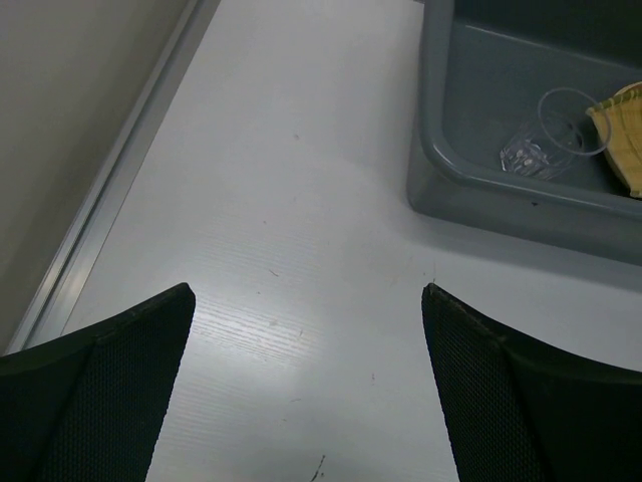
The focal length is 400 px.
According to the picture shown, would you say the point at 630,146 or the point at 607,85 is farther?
the point at 607,85

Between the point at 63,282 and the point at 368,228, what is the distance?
31.6cm

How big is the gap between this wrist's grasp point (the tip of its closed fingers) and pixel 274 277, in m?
0.263

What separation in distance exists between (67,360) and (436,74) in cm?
34.5

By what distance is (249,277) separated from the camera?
0.405m

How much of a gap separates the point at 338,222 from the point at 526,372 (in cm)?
36.8

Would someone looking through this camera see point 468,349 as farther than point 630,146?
No

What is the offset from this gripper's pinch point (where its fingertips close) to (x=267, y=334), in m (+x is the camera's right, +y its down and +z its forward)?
(-0.047, 0.072, 0.240)

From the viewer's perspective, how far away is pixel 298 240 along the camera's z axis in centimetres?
42.4

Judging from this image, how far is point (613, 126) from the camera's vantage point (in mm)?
492

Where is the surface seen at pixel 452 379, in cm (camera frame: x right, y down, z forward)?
(3.7, 3.8, 11.1)

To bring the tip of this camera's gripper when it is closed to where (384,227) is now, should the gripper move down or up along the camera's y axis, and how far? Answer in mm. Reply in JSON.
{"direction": "up", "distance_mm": 36}

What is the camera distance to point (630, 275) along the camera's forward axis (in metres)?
0.462

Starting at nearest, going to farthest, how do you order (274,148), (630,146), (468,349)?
(468,349) < (274,148) < (630,146)

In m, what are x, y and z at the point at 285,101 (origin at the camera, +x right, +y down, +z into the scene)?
(-0.043, -0.174, 0.479)

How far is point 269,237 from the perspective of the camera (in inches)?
16.59

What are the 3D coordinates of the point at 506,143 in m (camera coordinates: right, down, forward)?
(0.236, -0.129, 0.498)

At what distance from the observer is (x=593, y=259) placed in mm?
464

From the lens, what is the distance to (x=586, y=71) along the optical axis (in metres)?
0.555

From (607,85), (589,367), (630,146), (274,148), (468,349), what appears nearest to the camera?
(589,367)

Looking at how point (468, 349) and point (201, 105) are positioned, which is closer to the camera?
point (468, 349)

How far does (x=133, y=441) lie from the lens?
0.101 metres

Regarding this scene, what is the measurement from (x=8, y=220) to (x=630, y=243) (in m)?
0.621

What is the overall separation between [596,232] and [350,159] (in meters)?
0.275

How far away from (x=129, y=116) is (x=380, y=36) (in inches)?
13.40

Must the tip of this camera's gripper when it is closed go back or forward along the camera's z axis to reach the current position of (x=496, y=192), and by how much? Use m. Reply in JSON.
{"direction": "forward", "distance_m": 0.162}

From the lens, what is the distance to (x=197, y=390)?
1.199 ft
